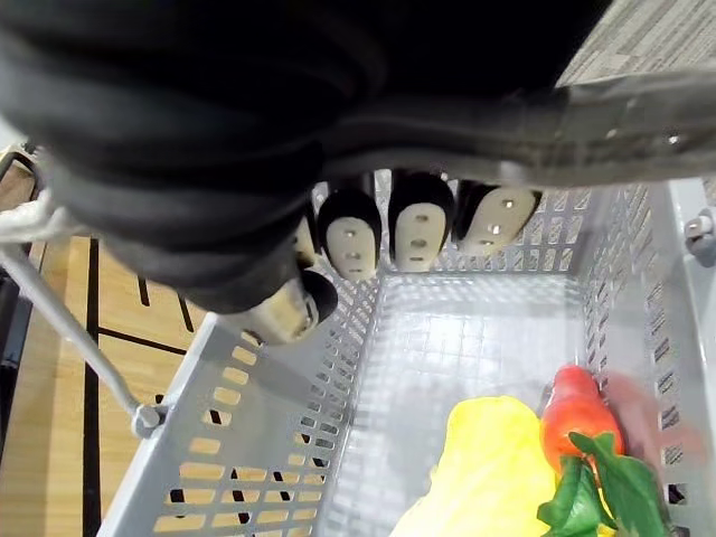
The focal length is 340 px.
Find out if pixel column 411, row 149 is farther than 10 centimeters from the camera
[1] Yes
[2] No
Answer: [2] No
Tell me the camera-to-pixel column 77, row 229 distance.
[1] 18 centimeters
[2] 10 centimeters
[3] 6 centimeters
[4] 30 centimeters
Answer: [2] 10 centimeters
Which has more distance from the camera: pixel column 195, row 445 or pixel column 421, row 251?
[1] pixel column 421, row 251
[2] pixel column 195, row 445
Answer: [2] pixel column 195, row 445
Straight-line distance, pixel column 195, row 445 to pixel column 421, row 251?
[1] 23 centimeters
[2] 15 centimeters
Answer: [2] 15 centimeters
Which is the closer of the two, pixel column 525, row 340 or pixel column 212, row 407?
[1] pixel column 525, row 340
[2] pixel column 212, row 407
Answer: [2] pixel column 212, row 407
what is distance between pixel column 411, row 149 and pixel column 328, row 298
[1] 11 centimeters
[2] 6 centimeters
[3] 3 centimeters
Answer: [2] 6 centimeters
